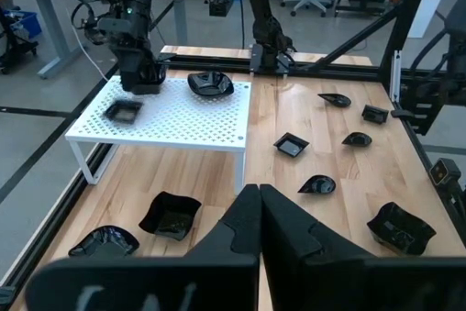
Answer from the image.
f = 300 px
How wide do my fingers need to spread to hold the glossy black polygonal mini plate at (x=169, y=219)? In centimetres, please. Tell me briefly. Roughly 8.1 centimeters.
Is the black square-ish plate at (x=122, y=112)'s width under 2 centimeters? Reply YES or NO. NO
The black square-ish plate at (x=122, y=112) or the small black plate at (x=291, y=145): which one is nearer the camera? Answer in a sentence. The black square-ish plate sits closer.
